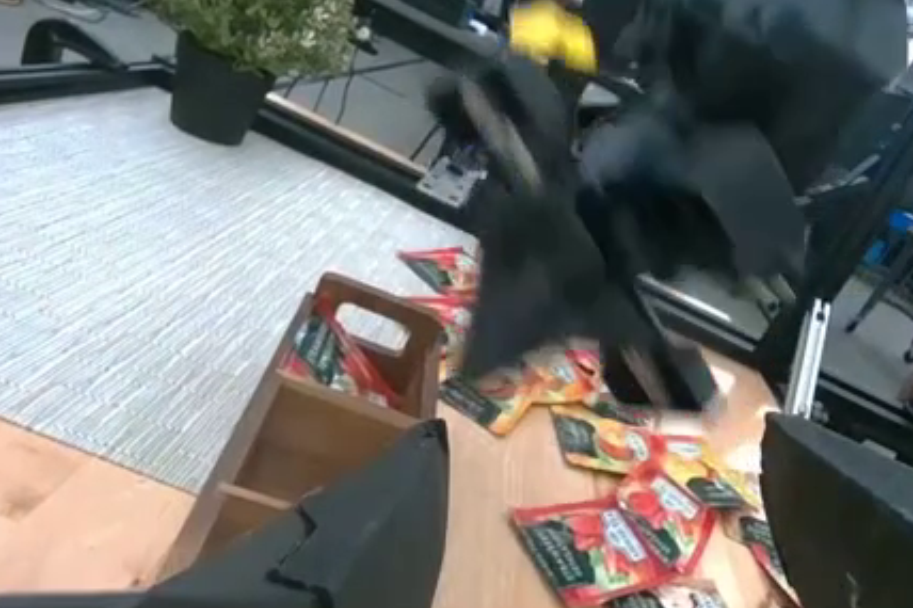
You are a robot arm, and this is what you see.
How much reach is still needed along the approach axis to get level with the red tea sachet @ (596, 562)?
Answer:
19.5 centimeters
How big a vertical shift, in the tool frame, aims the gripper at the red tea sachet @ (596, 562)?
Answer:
18.7 centimeters down
